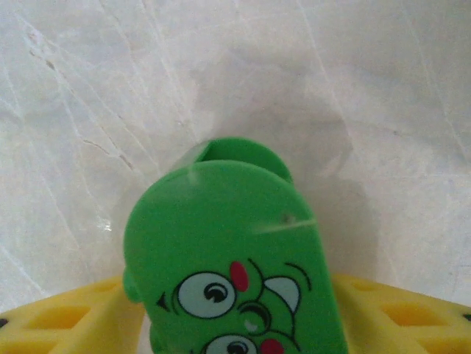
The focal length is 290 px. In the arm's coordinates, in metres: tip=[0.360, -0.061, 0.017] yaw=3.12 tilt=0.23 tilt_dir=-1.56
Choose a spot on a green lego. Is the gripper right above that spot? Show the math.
Green lego: at (228, 251)
Where the gripper would land: (233, 287)
Error right in the picture ≈ -0.002 m
Error up in the picture ≈ 0.024 m
Picture right, in the arm's axes = (cos(yaw), sin(yaw)) = (cos(3.12), sin(3.12)) = (-1.000, 0.022)
Picture up, in the arm's axes = (-sin(yaw), cos(yaw)) = (-0.022, -1.000)
Move = error right × picture right + error up × picture up = -0.002 × (-1.000, 0.022) + 0.024 × (-0.022, -1.000) = (0.001, -0.024) m
Target = tip + move = (0.360, -0.061) + (0.001, -0.024) = (0.361, -0.085) m
Distance to move = √(0.001² + (-0.024)²) = 0.024 m
Lined up (within 0.02 m)? 0.024 ≥ 0.02, so no
